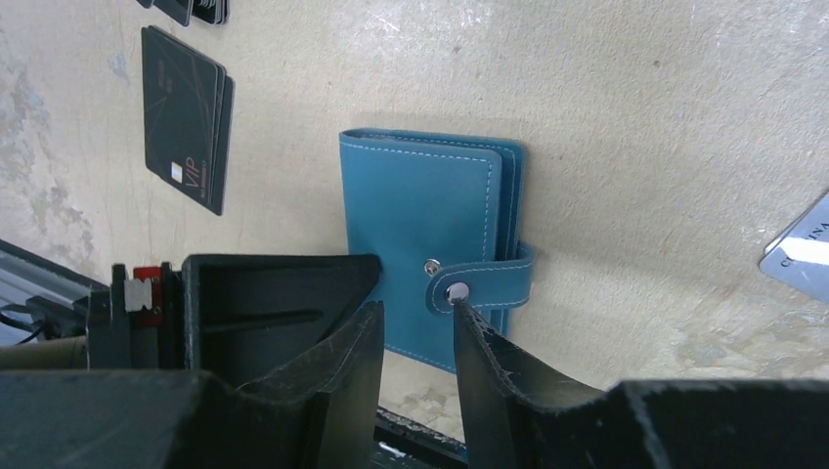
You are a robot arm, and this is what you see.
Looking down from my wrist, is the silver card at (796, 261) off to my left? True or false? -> false
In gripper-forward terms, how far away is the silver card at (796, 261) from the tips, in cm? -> around 0.6 cm
